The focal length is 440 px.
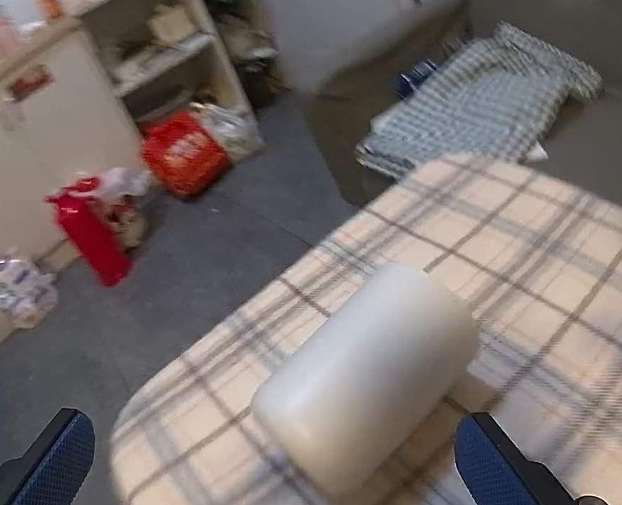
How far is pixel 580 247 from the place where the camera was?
10.72 inches

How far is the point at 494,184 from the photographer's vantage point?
34.4 cm

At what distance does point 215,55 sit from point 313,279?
5.419 feet

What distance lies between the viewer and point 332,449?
6.71 inches

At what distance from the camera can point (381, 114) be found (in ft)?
3.016

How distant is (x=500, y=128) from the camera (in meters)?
0.722

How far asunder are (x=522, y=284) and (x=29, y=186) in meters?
1.547

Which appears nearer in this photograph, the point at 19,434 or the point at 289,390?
the point at 289,390

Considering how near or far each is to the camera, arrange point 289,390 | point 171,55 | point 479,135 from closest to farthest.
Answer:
point 289,390
point 479,135
point 171,55

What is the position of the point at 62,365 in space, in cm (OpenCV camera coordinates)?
(-72.8, 32.4, 111.1)

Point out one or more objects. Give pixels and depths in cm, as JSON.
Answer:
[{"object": "white cup", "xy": [364, 376], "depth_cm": 18.3}, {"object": "plaid-covered table", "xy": [539, 258], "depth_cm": 27.7}]

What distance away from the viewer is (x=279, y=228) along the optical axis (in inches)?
50.34

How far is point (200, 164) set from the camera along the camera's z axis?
151.1cm

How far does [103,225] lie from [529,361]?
1.290m

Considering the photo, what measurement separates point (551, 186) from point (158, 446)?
35.6cm

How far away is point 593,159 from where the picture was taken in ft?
2.063

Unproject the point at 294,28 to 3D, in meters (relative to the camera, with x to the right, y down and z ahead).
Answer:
(-0.052, -0.973, 1.726)

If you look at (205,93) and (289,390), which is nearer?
(289,390)
